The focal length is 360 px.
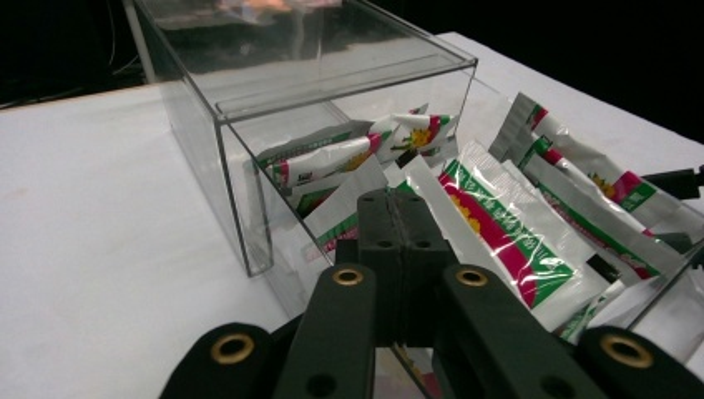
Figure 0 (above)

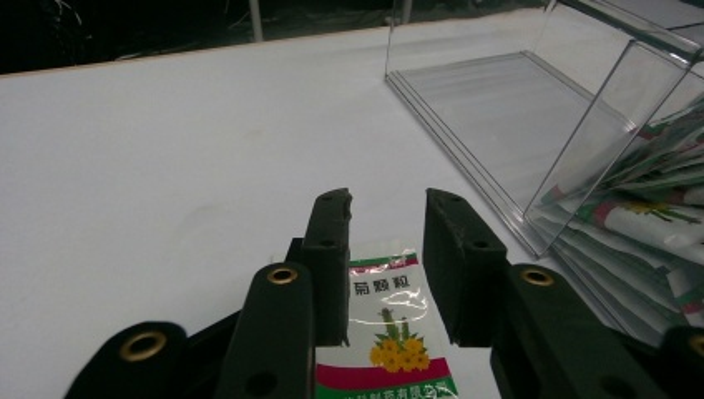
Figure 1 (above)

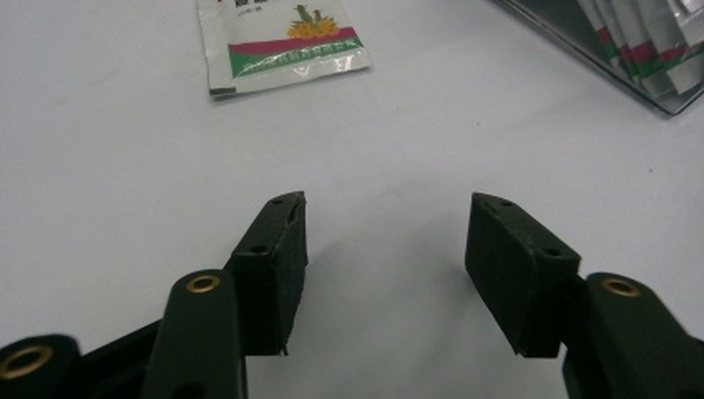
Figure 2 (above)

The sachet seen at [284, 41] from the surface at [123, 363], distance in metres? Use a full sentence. The vector from the sachet seen at [284, 41] to the surface at [123, 363] has a length of 0.153 m.
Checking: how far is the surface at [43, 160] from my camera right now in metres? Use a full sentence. Measured from the camera, the surface at [43, 160] is 0.135 m away.
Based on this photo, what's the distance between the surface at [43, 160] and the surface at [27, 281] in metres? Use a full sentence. The straight-line distance between the surface at [43, 160] and the surface at [27, 281] is 0.050 m.
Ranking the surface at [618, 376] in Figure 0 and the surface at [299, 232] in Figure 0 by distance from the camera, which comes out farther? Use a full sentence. Between the surface at [618, 376] in Figure 0 and the surface at [299, 232] in Figure 0, the more distant from the lens is the surface at [299, 232] in Figure 0.
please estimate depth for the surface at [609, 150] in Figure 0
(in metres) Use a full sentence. The surface at [609, 150] in Figure 0 is at a depth of 0.361 m.
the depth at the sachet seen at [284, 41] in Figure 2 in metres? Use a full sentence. Relative to the camera, the sachet seen at [284, 41] in Figure 2 sits at a depth of 0.173 m.
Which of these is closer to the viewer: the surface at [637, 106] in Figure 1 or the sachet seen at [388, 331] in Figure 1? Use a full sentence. Comparing how far the surface at [637, 106] in Figure 1 and the sachet seen at [388, 331] in Figure 1 are from the camera, the nearer is the surface at [637, 106] in Figure 1.
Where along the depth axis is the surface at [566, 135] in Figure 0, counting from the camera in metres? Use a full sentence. Seen from the camera, the surface at [566, 135] in Figure 0 lies at a depth of 0.169 m.
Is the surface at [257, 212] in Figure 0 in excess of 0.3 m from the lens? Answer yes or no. no
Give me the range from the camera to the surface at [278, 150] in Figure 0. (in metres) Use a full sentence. Looking through the camera, the surface at [278, 150] in Figure 0 is about 0.167 m away.
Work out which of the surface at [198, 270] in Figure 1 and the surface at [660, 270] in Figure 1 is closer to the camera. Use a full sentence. Comparing the surface at [198, 270] in Figure 1 and the surface at [660, 270] in Figure 1, the smaller distance from the camera belongs to the surface at [660, 270] in Figure 1.
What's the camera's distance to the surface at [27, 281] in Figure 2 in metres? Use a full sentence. From where the picture was taken, the surface at [27, 281] in Figure 2 is about 0.110 m away.
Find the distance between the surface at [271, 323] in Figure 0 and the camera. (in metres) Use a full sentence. The surface at [271, 323] in Figure 0 is at a depth of 0.201 m.
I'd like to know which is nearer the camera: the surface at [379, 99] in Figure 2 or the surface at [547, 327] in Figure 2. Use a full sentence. Of the surface at [379, 99] in Figure 2 and the surface at [547, 327] in Figure 2, the camera is closer to the surface at [547, 327] in Figure 2.
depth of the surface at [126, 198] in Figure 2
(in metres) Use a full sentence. The surface at [126, 198] in Figure 2 is at a depth of 0.126 m.
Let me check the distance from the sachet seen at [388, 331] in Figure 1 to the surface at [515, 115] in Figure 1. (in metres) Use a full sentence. Measured in 3D, the distance from the sachet seen at [388, 331] in Figure 1 to the surface at [515, 115] in Figure 1 is 0.195 m.
